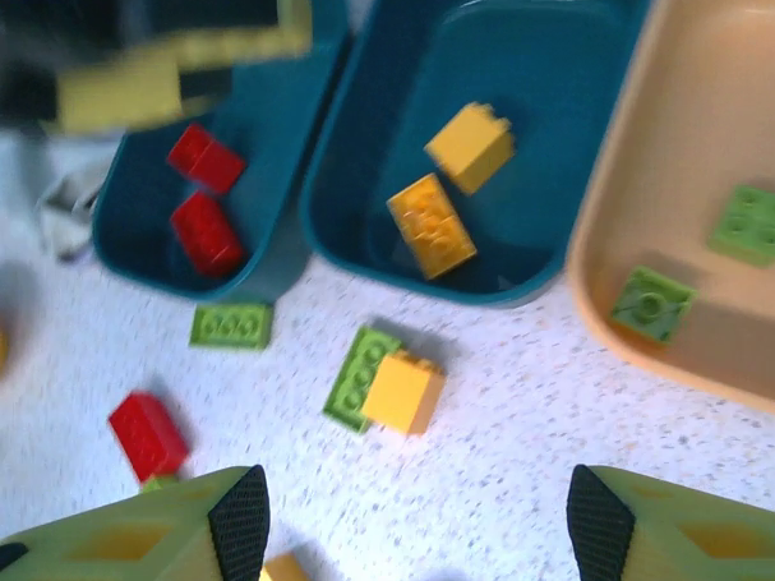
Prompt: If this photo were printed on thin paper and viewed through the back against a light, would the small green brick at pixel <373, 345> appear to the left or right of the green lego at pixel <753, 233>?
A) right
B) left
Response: A)

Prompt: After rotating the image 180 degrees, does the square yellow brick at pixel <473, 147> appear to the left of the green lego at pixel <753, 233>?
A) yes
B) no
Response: B)

